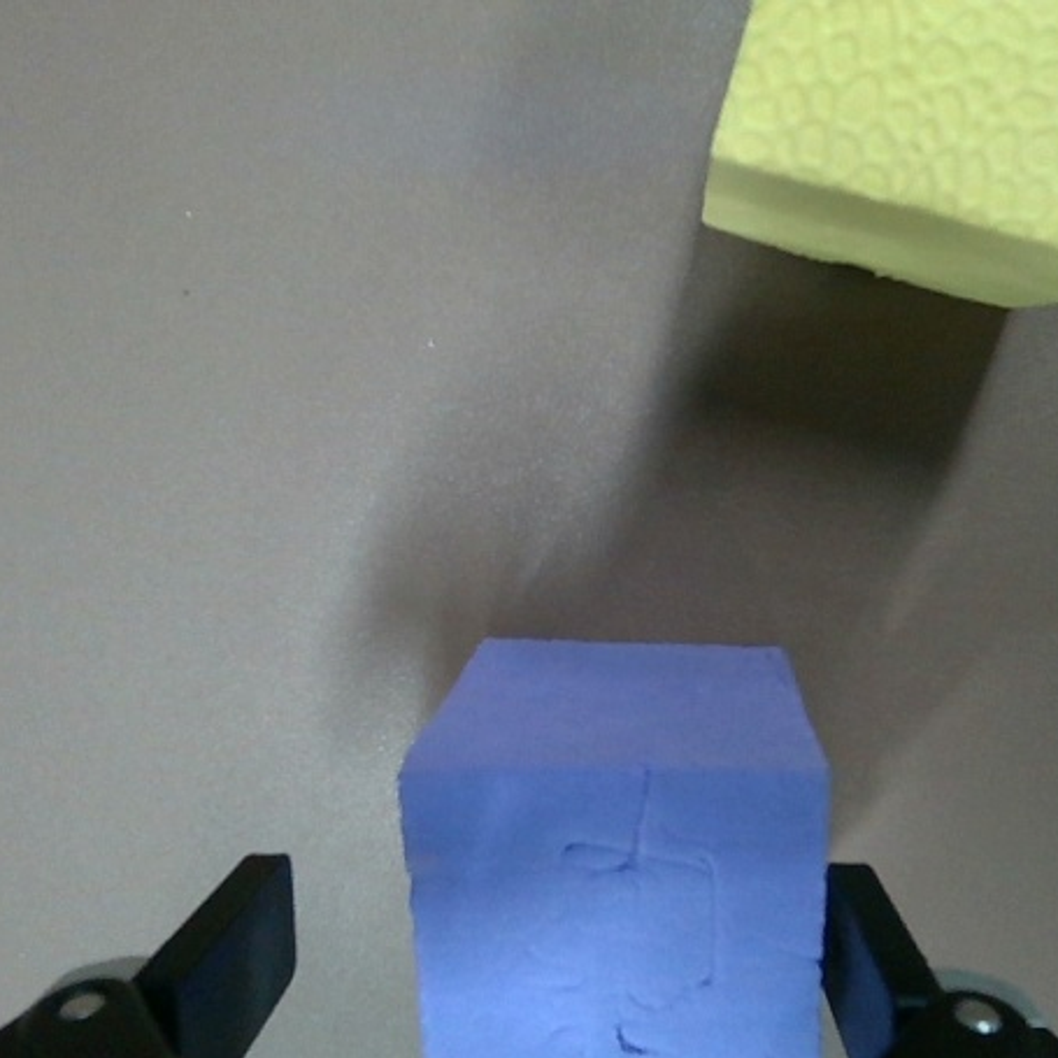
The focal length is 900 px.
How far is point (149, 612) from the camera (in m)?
0.193
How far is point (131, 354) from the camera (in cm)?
18.0
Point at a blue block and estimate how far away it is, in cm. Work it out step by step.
Position in the image: (617, 803)
Endpoints: (409, 868), (825, 884)
Apparent size = √((825 − 409)² + (884 − 868)²) = 416 px
Physical size ≈ 6.1 cm
Distance = focal length × physical size ÷ apparent size = 900 × 6.1 ÷ 416 = 13.2 cm
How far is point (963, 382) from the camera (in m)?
0.169
